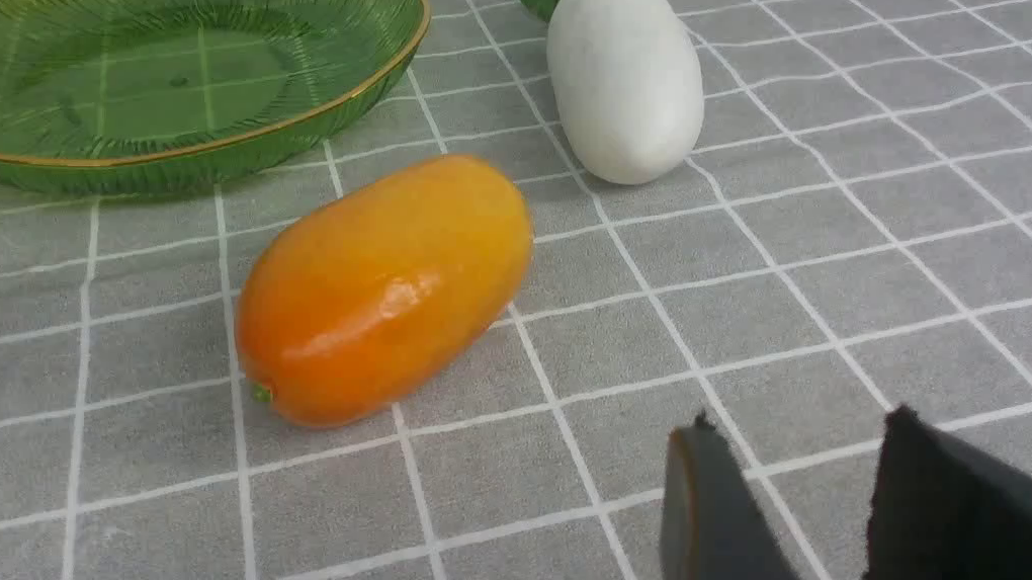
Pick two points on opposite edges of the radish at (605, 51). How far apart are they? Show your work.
Physical size ≈ 5.6 cm
Endpoints: (549, 74), (681, 22)
Apparent size = √((681 - 549)² + (74 - 22)²) = 142 px
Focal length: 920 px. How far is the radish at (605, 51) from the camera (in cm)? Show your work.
Distance from the camera = focal length · physical size / apparent size = 920 · 5.6 / 142 = 36.3 cm
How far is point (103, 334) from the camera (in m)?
0.316
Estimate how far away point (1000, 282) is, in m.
0.321
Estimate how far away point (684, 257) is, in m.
0.336
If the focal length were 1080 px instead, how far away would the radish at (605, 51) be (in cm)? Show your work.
Distance from the camera = focal length · physical size / apparent size = 1080 · 5.6 / 142 = 42.6 cm
